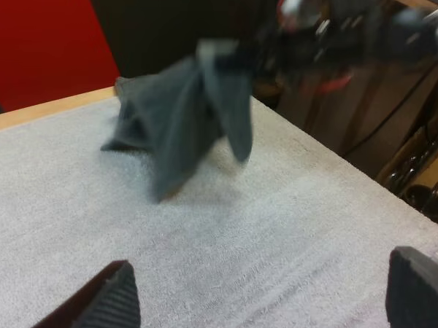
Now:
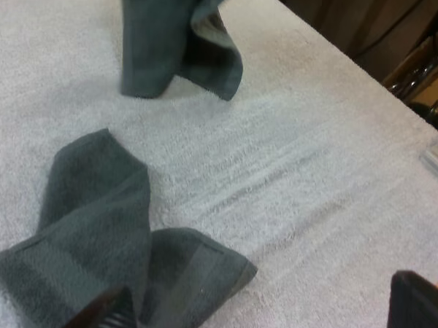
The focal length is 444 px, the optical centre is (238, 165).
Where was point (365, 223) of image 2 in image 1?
out of view
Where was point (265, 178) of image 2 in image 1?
[279, 295]
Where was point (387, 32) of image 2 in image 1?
[379, 125]
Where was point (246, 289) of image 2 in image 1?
out of view
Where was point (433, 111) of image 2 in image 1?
[434, 192]
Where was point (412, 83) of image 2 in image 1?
[411, 170]
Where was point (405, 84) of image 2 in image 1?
[404, 171]
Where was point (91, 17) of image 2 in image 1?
[103, 145]
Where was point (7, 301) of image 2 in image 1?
out of view
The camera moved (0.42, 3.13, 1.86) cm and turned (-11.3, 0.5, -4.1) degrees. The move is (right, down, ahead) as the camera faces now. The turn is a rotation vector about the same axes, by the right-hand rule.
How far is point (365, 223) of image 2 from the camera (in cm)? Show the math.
Match in image 1: out of view, so can't triangulate
Depth by eye ~ 45.4 cm
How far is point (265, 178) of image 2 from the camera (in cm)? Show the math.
Match in image 1: (279, 295)
Lens distortion: small
With the camera's turn undone = (279, 295) rotated by (11.3, -0.5, 4.1) degrees = (268, 206)
Parallax in y = 206 - 178 = 28 px
Pixels from centre = 206 - 165 = 41 px
Depth = (focal length * move down - pixels from centre * move ahead) / parallax = (444 * 3.13 - 41 * 1.86) / 28 = (1389.72 - 76.26) / 28 = 1313.46 / 28 = 46.9 cm
